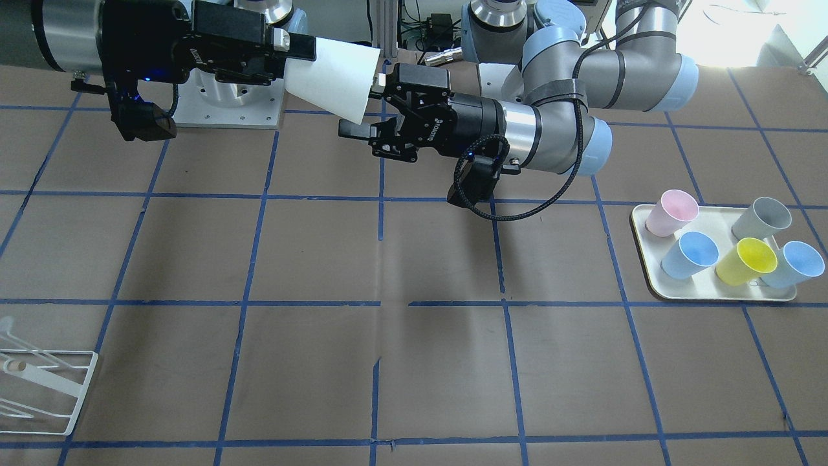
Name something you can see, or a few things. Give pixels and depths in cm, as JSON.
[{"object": "white plastic cup", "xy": [339, 79], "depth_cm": 43.9}, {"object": "silver metal cylinder", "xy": [447, 55], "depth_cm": 117.7}, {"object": "pink plastic cup", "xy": [675, 209], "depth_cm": 93.9}, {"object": "blue cup on tray", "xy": [694, 252], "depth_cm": 89.5}, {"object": "cream plastic tray", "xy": [688, 250], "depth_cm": 89.5}, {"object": "grey plastic cup", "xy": [767, 216], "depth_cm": 93.2}]
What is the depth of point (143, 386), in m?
0.762
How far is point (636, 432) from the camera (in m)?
0.760
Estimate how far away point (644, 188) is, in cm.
102.3
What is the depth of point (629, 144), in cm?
108.2
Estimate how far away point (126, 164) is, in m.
0.987
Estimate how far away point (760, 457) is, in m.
0.751
